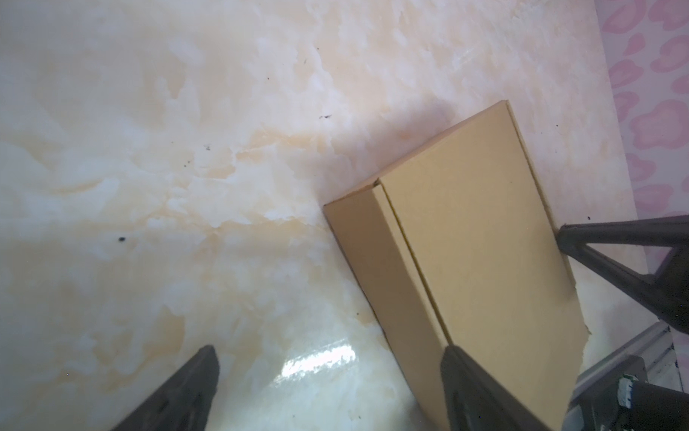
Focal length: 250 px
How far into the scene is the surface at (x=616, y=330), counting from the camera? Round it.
38 centimetres
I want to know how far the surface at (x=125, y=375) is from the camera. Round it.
10 centimetres
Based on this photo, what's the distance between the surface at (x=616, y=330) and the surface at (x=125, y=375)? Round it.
56 centimetres
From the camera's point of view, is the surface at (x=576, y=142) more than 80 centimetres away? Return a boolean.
false
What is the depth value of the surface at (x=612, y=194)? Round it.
46 centimetres
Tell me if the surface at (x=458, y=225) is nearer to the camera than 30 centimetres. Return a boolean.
true
